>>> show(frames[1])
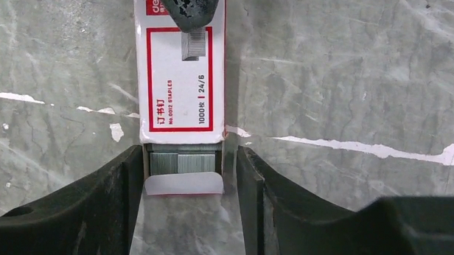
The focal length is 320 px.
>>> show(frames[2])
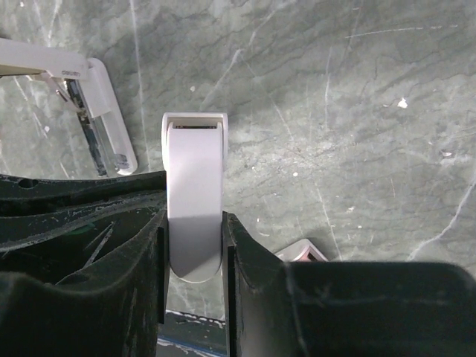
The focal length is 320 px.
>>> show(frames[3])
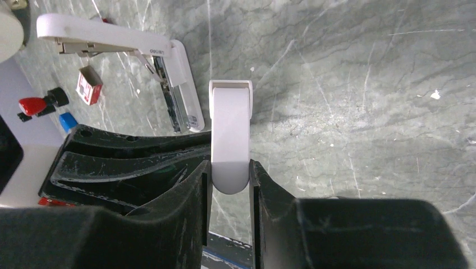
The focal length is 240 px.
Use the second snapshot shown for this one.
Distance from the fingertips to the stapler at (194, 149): 37 millimeters.
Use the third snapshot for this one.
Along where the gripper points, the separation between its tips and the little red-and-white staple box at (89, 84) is 229 millimeters.
